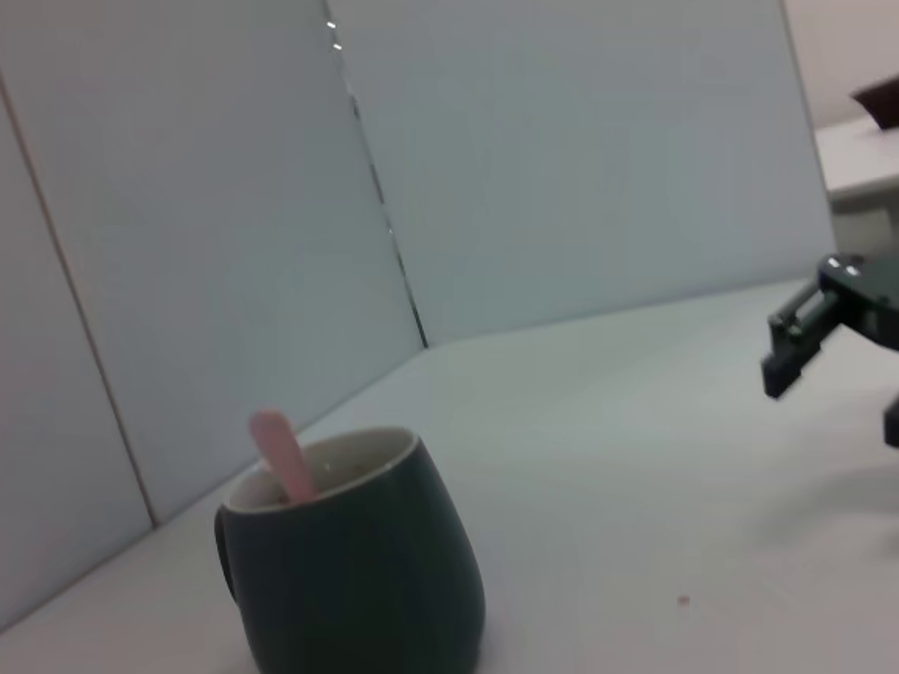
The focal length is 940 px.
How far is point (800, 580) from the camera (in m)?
0.350
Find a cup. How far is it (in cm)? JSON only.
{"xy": [357, 580], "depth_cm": 32.7}
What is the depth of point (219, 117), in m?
0.776
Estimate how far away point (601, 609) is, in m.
0.372
